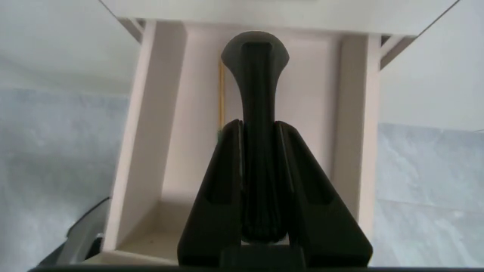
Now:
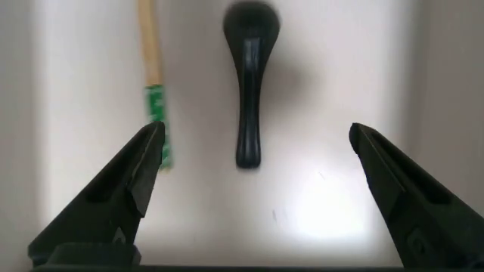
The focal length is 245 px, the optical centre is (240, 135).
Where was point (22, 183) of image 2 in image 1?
[161, 166]
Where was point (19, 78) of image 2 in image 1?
[168, 122]
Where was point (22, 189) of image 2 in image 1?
[160, 168]
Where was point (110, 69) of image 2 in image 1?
[203, 121]
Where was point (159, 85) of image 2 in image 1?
[223, 130]
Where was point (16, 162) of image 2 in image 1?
[161, 156]
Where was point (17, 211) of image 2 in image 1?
[158, 178]
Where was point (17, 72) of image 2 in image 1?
[168, 120]
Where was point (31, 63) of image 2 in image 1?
[171, 116]
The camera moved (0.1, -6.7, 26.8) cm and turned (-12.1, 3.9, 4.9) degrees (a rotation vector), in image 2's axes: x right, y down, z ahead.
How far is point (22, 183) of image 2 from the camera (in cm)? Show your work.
Match in image 1: (161, 166)
Lens distortion: small
Without the rotation = (161, 166) rotated by (12.1, -3.9, -4.9) degrees = (144, 122)
Parallax in x = 144 - 22 = 122 px
Pixels from centre = 144 - 240 = -96 px
Depth = (focal length * move right - pixels from centre * move ahead) / parallax = (245 * 0.1 - (-96) * 26.8) / 122 = (24.5 - (-2572.8)) / 122 = 2597.3 / 122 = 21.3 cm
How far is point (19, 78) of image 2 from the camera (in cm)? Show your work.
Match in image 1: (168, 122)
Lens distortion: small
Without the rotation = (168, 122) rotated by (12.1, -3.9, -4.9) degrees = (144, 75)
Parallax in x = 144 - 19 = 125 px
Pixels from centre = 144 - 240 = -96 px
Depth = (focal length * move right - pixels from centre * move ahead) / parallax = (245 * 0.1 - (-96) * 26.8) / 125 = (24.5 - (-2572.8)) / 125 = 2597.3 / 125 = 20.8 cm
